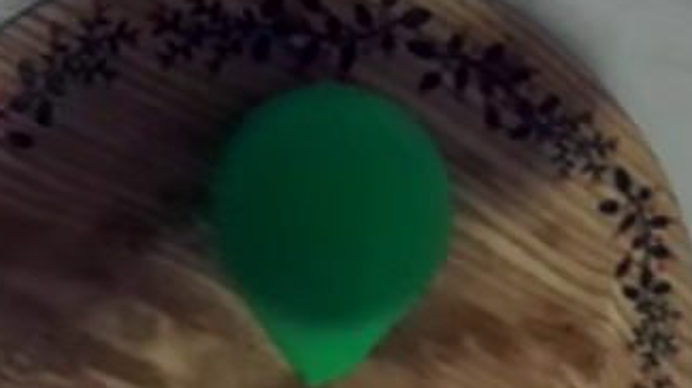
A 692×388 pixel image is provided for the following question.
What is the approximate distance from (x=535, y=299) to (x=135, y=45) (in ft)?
0.485

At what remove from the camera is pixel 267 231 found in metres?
0.197

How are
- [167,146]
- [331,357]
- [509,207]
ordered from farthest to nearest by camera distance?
[509,207]
[167,146]
[331,357]

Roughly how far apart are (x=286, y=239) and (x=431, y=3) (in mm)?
83

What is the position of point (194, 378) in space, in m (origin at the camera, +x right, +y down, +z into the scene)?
(-0.047, 0.056, 0.250)

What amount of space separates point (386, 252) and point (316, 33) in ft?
0.226

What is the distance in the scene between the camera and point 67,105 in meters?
0.219

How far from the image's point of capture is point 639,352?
273 mm

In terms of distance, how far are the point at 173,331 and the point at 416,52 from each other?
0.109 m

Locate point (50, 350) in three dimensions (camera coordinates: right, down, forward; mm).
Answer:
(-91, 46, 237)

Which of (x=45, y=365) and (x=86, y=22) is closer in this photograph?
(x=86, y=22)

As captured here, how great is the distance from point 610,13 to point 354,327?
12.9 centimetres

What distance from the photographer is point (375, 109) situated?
19.7 centimetres

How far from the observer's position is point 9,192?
22.2 centimetres

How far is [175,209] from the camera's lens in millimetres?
236

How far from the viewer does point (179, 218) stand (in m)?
0.237

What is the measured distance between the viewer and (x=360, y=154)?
192 mm

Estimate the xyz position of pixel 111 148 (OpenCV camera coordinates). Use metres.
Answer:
(-0.066, -0.013, 0.226)

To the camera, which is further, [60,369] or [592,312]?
[592,312]

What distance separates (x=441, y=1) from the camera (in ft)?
0.758

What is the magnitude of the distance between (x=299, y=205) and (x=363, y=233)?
1.6cm

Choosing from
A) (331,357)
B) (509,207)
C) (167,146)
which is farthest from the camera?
(509,207)

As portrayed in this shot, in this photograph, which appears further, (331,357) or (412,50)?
(412,50)
